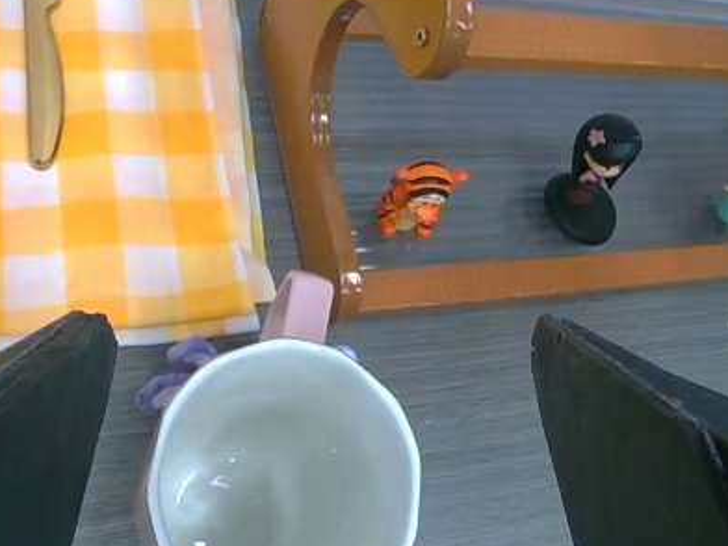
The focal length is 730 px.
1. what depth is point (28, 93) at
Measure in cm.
34.4 centimetres
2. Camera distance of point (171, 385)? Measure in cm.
30.8 centimetres
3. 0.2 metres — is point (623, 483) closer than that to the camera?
yes
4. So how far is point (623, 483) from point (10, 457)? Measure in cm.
8.7 centimetres
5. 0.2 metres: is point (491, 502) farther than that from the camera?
yes
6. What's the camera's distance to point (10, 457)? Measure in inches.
3.9 inches
